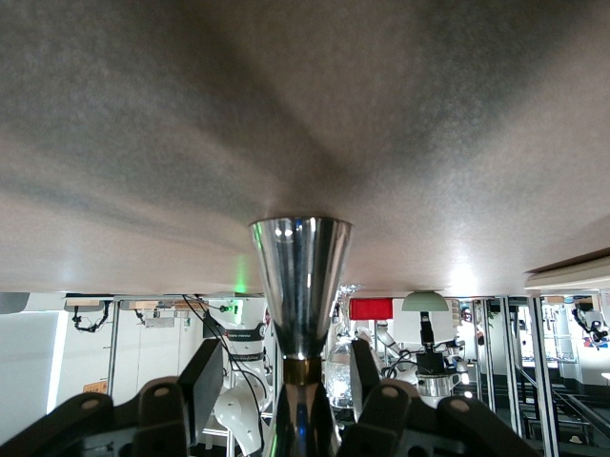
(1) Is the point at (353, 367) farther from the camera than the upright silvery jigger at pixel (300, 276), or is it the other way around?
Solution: The point at (353, 367).
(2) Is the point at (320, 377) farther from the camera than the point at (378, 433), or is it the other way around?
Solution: The point at (320, 377).
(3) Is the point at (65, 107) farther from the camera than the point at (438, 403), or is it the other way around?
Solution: The point at (438, 403).
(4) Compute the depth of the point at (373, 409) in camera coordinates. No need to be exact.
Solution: 0.10 metres.
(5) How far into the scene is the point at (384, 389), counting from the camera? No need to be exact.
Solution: 0.11 metres.
